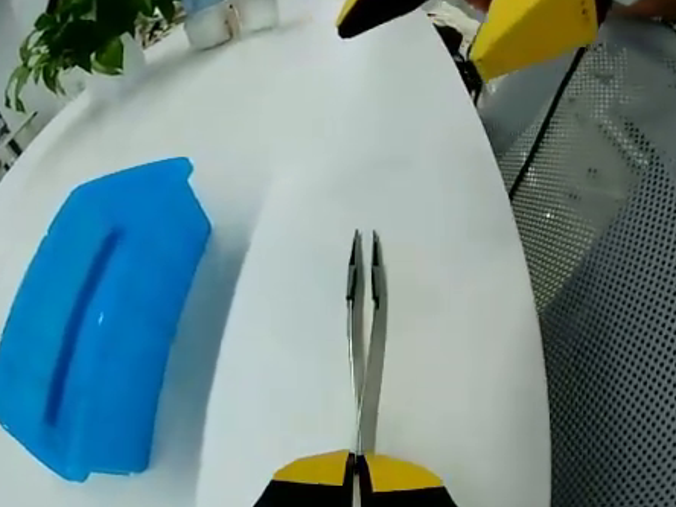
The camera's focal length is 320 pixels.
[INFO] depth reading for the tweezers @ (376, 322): 149 millimeters.
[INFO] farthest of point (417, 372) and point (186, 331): Point (186, 331).
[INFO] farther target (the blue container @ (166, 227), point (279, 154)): Point (279, 154).
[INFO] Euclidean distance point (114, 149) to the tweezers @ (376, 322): 380 millimeters.
